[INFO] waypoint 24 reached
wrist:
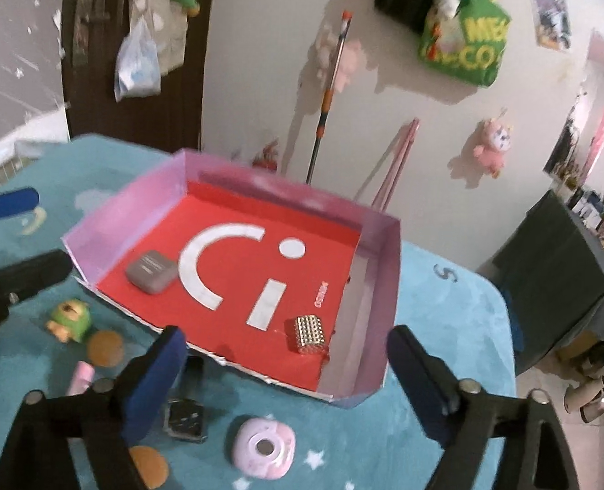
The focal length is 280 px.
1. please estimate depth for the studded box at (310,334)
roughly 24.5 centimetres
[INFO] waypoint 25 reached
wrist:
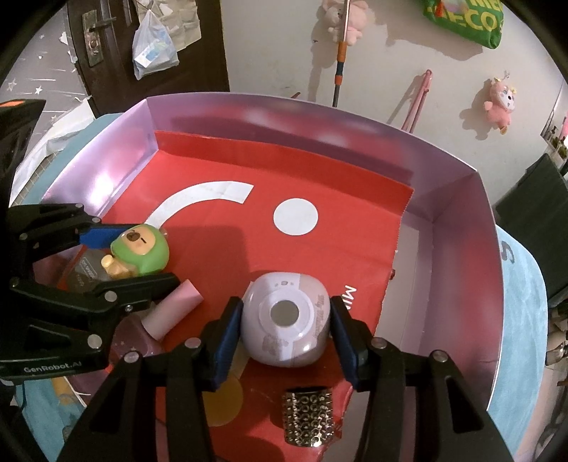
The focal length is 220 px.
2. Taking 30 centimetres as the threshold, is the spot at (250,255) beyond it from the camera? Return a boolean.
false
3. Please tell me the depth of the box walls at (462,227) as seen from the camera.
roughly 10.9 centimetres
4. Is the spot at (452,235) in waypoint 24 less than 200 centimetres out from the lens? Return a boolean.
true
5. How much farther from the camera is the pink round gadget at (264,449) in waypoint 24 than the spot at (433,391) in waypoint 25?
11.7 centimetres
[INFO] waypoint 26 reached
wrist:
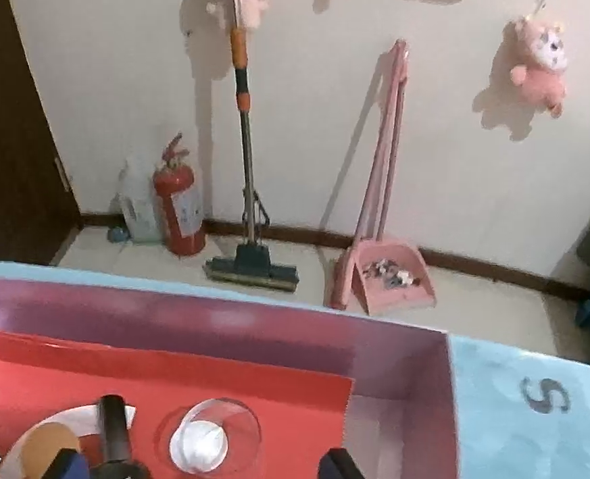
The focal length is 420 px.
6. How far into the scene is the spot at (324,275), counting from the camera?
roughly 131.9 centimetres
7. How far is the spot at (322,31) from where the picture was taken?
roughly 96.8 centimetres
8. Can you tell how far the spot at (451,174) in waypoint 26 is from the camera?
roughly 117.6 centimetres
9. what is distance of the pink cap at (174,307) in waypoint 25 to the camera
roughly 11.2 centimetres
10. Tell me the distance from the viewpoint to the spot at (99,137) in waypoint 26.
roughly 123.0 centimetres
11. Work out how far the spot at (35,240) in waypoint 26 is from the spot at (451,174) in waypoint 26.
roughly 132.7 centimetres
